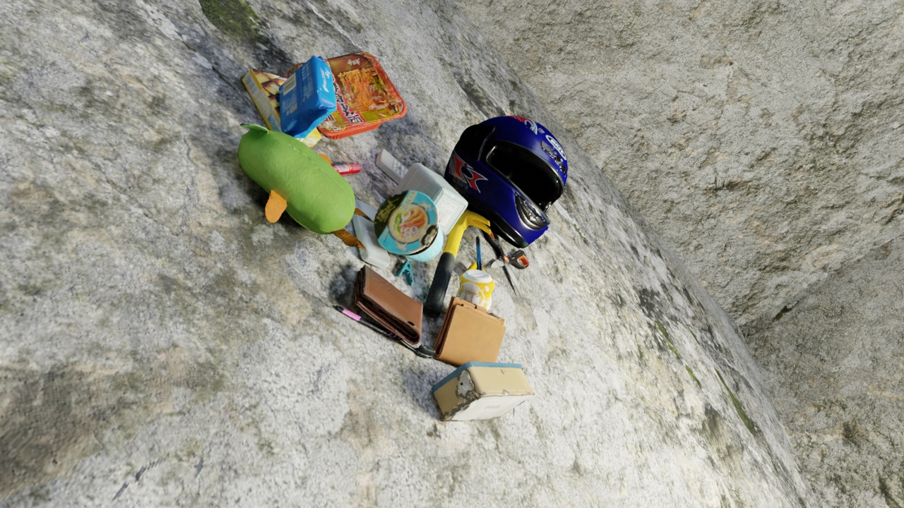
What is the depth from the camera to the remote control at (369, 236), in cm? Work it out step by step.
Edges: (358, 199), (377, 268)
Actual span across the view ~ 12.0 cm
Apparent span = sqrt((377 - 358)**2 + (268 - 199)**2) = 72 px
Focal length ~ 650 px
Distance = focal length * actual span / apparent span = 650 * 12.0 / 72 = 108.3 cm
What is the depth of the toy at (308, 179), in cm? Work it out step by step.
Edges: (241, 124), (365, 248)
Actual span across the view ~ 26.1 cm
Apparent span = sqrt((365 - 241)**2 + (248 - 124)**2) = 175 px
Distance = focal length * actual span / apparent span = 650 * 26.1 / 175 = 96.9 cm
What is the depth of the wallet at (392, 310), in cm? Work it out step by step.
Edges: (355, 282), (421, 329)
Actual span across the view ~ 12.3 cm
Apparent span = sqrt((421 - 355)**2 + (329 - 282)**2) = 81 px
Distance = focal length * actual span / apparent span = 650 * 12.3 / 81 = 98.7 cm
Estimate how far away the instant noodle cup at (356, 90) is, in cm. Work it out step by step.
Edges: (326, 60), (405, 113)
Actual span across the view ~ 18.0 cm
Apparent span = sqrt((405 - 326)**2 + (113 - 60)**2) = 95 px
Distance = focal length * actual span / apparent span = 650 * 18.0 / 95 = 123.2 cm
